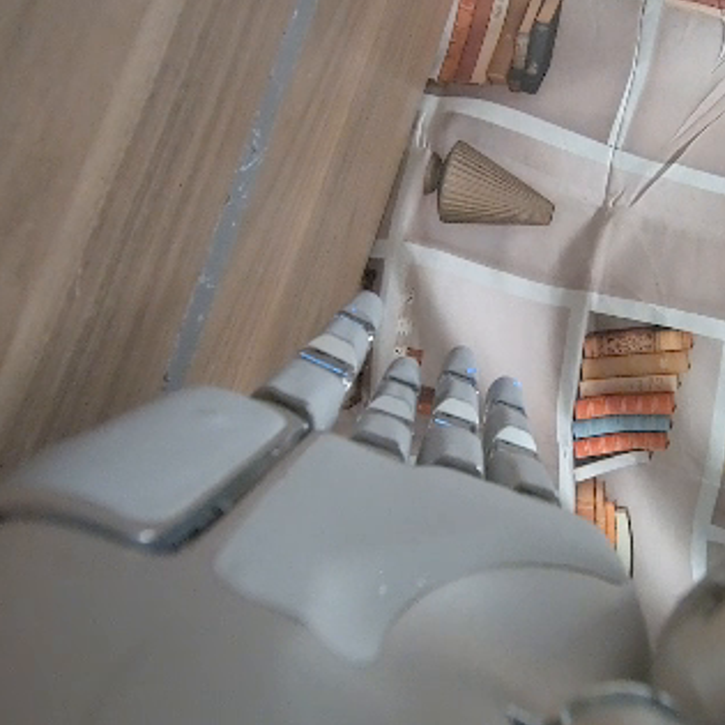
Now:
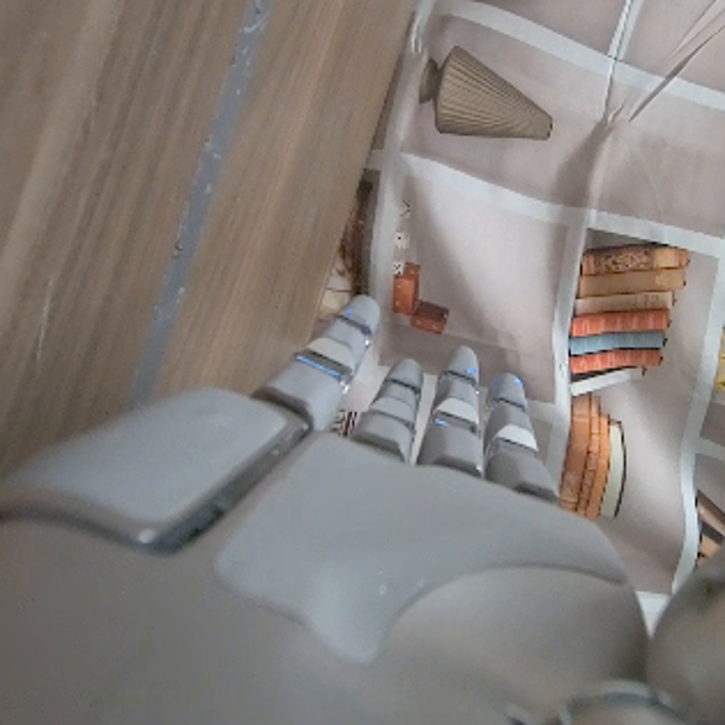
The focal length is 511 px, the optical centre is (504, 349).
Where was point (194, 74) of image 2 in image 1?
[187, 219]
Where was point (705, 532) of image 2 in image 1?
hidden
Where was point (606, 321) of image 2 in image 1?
[610, 403]
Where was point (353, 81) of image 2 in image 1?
[356, 184]
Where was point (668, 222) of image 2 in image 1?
[670, 304]
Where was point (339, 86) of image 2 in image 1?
[341, 191]
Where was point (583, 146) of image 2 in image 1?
[584, 231]
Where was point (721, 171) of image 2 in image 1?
[723, 253]
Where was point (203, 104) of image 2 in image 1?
[196, 243]
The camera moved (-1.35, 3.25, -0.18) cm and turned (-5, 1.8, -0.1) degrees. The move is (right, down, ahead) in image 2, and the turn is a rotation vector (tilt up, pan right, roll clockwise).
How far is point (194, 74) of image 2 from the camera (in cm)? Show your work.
Match in image 1: (187, 219)
Lens distortion: small, but non-square pixels can throw off triangulation
Estimated depth ≈ 19.9 cm
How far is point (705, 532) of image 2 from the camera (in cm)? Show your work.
Match in image 1: hidden, so can't triangulate
Estimated depth ≈ 55.0 cm
